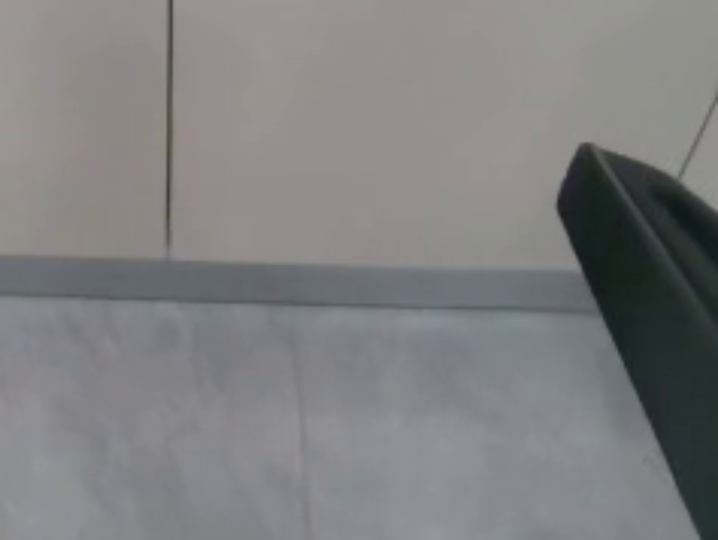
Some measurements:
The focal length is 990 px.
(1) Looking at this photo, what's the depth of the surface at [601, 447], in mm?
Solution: 900 mm
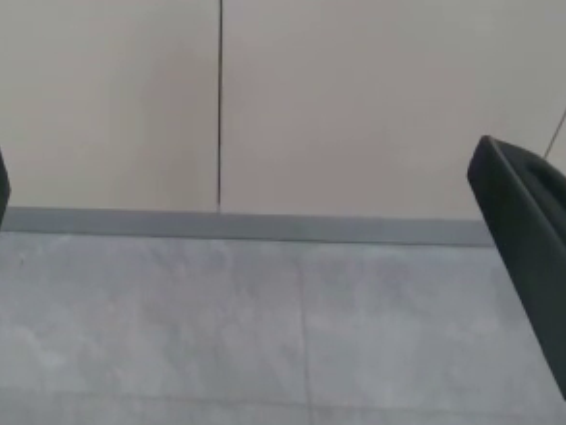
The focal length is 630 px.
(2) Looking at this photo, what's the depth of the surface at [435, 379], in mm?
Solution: 819 mm
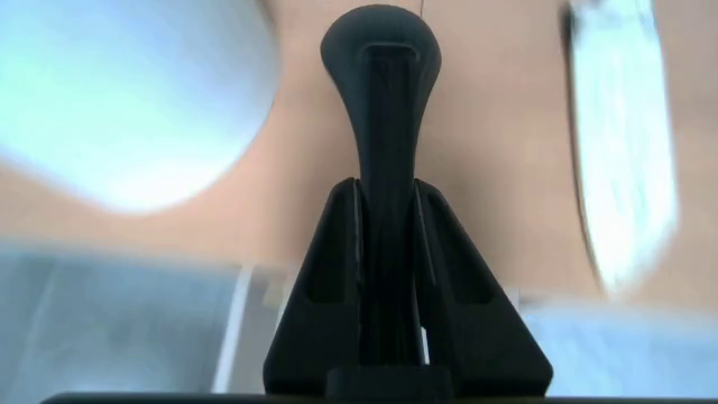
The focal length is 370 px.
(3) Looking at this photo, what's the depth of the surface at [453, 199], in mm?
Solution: 198 mm
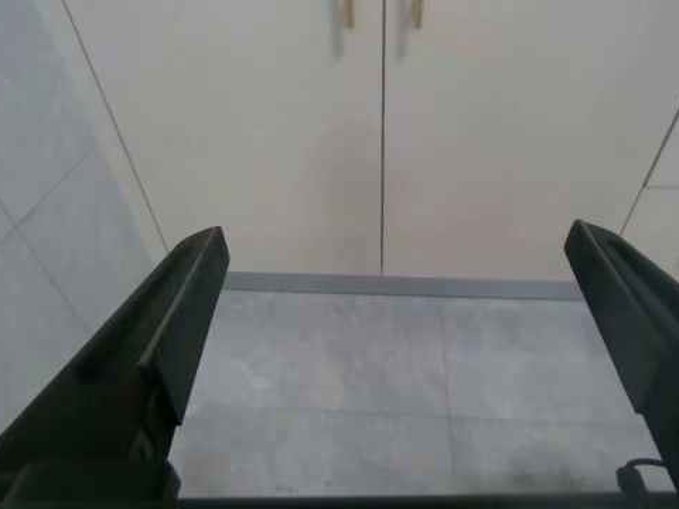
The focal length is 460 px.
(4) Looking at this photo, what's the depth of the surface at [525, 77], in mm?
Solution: 560 mm
